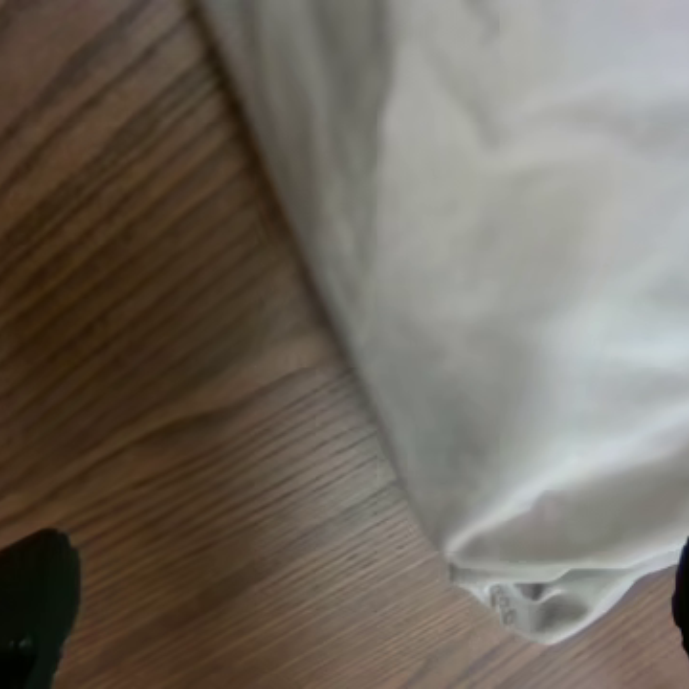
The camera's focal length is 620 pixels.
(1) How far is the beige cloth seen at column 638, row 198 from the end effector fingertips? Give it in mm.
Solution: 173 mm.
